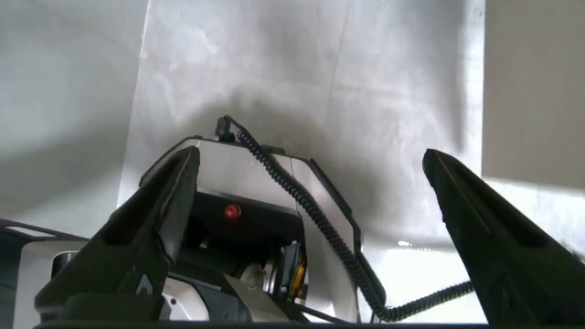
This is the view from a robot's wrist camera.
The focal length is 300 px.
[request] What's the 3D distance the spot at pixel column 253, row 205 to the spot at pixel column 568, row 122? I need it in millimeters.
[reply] 442 millimeters
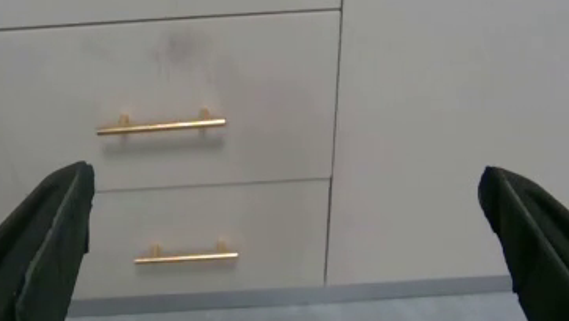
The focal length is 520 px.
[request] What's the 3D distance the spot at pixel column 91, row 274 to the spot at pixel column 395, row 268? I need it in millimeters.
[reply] 511 millimeters
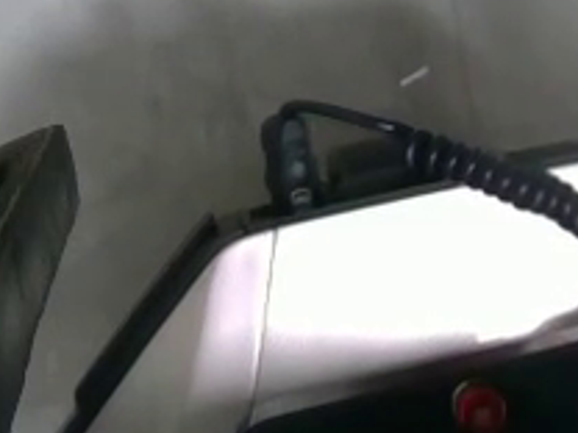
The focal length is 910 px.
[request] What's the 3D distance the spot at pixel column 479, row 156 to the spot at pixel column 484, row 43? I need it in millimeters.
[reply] 271 millimeters
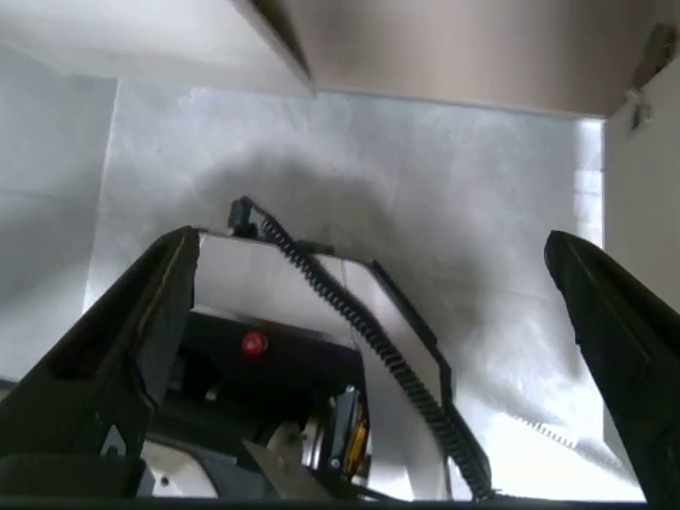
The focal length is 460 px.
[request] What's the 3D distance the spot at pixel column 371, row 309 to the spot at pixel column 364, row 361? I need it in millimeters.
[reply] 58 millimeters
